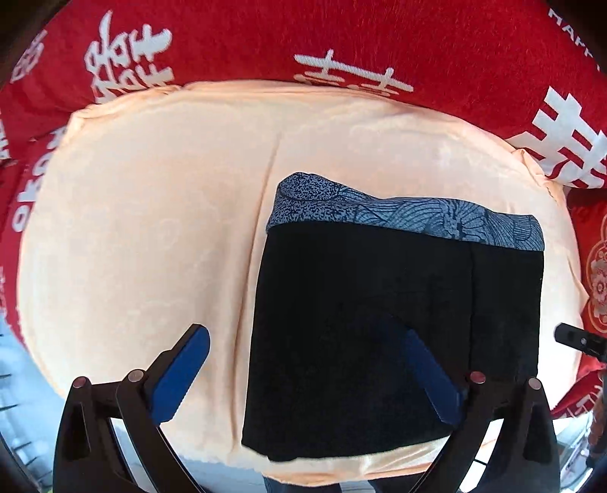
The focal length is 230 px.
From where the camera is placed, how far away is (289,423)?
123 mm

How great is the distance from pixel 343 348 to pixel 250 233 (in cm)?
14.9

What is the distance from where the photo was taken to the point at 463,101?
0.204 meters

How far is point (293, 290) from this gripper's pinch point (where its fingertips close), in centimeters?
1.7

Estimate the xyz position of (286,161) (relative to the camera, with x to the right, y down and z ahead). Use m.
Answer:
(-0.020, -0.106, 0.244)

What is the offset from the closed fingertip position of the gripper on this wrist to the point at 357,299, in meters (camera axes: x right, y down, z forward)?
(0.031, -0.010, 0.002)

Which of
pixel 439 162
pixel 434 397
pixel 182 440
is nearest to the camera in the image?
pixel 434 397

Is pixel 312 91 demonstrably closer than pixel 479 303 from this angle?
No

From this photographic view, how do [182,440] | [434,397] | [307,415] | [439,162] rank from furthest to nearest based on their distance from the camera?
[439,162]
[182,440]
[307,415]
[434,397]

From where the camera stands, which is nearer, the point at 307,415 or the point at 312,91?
the point at 307,415

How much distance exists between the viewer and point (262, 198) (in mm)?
237

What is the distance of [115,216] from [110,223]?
0.011 meters

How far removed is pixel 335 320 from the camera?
0.131 m

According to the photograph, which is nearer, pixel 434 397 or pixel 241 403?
pixel 434 397

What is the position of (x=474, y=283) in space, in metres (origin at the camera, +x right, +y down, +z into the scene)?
(0.127, 0.019, 0.142)

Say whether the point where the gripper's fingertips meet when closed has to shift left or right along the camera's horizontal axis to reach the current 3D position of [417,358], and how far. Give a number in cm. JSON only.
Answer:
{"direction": "right", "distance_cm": 5.2}

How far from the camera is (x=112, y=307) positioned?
0.617 ft

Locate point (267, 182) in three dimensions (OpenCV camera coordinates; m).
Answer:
(-0.040, -0.080, 0.240)

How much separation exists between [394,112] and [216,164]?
242 mm

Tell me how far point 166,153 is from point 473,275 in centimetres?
34.0

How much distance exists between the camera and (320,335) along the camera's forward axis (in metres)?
0.130

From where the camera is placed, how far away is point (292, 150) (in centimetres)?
24.6

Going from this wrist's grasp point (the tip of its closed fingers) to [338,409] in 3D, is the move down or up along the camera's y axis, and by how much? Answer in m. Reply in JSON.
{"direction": "down", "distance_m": 0.059}

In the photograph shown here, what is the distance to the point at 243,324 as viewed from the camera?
211 mm

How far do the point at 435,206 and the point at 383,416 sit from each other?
14.8 cm

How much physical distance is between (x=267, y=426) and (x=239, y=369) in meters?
0.085

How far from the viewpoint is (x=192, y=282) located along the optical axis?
0.686 ft
